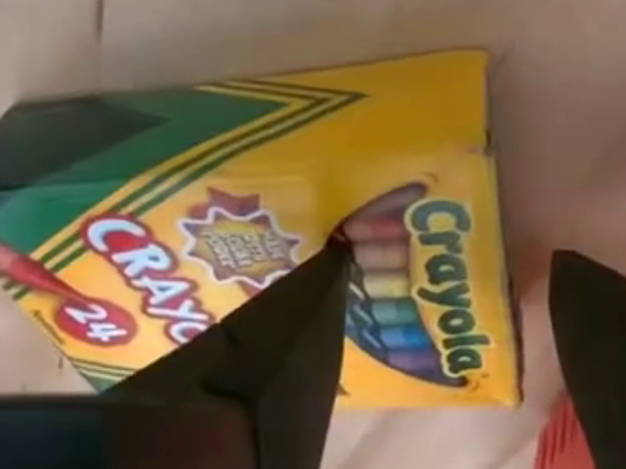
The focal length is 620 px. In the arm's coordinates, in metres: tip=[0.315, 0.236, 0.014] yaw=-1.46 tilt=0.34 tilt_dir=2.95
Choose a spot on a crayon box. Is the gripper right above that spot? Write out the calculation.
Crayon box: at (133, 202)
Going straight down, the gripper lands at: (462, 272)
Gap right in the picture ≈ -0.053 m
Gap up in the picture ≈ 0.017 m
Picture right, in the arm's axes = (cos(yaw), sin(yaw)) = (cos(-1.46), sin(-1.46)) = (0.111, -0.994)
Picture up, in the arm's axes = (-sin(yaw), cos(yaw)) = (0.994, 0.111)
Move = gap right * picture right + gap up * picture up = -0.053 * (0.111, -0.994) + 0.017 * (0.994, 0.111) = (0.011, 0.055) m
New position = tip + move = (0.315, 0.236) + (0.011, 0.055) = (0.326, 0.291) m
Distance to move = sqrt(0.011^2 + 0.055^2) = 0.056 m
Lined up (within 0.02 m)? 0.056 >= 0.02, so no
